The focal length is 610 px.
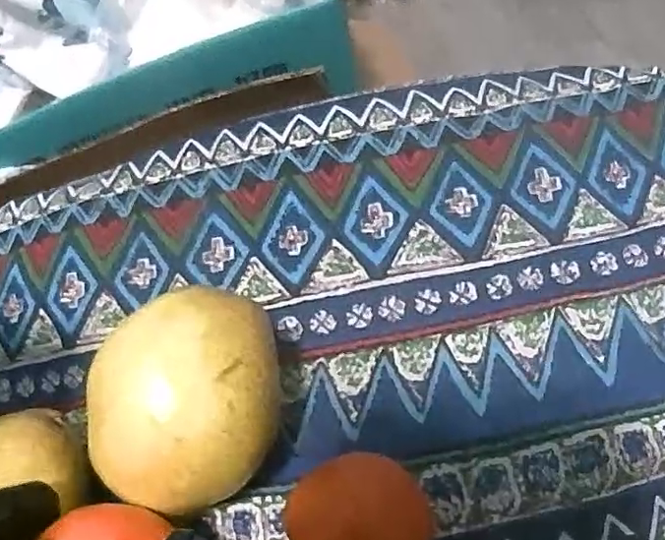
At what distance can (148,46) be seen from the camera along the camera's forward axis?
439 mm

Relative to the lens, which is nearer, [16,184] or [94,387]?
[94,387]

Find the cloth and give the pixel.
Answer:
[530,341]

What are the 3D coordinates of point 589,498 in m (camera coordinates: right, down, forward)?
(0.085, 0.074, 0.179)

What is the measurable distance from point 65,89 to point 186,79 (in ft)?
0.39

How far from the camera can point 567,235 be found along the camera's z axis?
238 mm

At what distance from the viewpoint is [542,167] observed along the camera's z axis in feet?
0.82

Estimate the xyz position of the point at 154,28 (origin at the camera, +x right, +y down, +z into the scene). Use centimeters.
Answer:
(-14.2, -19.5, 44.1)

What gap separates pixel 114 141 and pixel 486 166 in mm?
302

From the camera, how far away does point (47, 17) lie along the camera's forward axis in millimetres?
438

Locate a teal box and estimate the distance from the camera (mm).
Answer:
[137,95], 418 mm

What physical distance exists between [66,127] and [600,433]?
0.41 m

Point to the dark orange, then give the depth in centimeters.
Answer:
(360,525), 16.0 centimeters

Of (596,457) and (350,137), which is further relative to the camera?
(350,137)

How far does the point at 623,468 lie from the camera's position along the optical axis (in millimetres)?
180

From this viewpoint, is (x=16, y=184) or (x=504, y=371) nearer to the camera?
(x=504, y=371)

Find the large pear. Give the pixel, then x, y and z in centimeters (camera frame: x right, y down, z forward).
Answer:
(183, 400), at (-4.5, 3.7, 17.4)

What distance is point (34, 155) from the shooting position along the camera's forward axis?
43.0 centimetres

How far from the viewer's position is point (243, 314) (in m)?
0.19

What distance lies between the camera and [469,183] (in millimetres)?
257

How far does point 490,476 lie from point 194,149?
198mm
